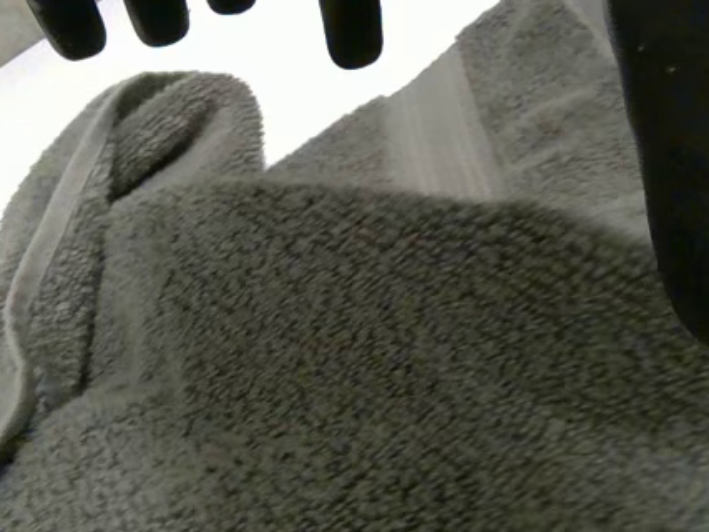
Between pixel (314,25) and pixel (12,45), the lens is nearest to pixel (314,25).
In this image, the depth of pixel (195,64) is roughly 50.2 centimetres.
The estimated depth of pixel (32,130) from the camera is 53.0 centimetres.
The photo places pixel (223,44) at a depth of 50.5 centimetres.
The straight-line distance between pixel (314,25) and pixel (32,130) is 25.2 centimetres.
